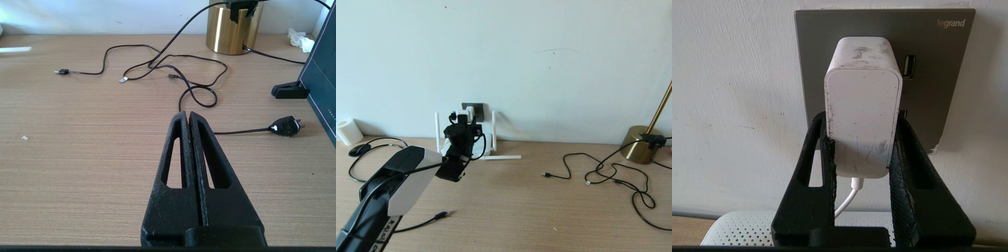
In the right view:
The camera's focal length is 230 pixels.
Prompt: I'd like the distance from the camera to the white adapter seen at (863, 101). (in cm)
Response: 9.7 centimeters

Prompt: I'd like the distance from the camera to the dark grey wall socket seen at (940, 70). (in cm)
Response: 12.9 centimeters

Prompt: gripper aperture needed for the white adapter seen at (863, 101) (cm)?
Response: 3.1 centimeters

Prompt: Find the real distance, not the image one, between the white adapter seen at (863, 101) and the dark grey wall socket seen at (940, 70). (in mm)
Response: 61 millimeters

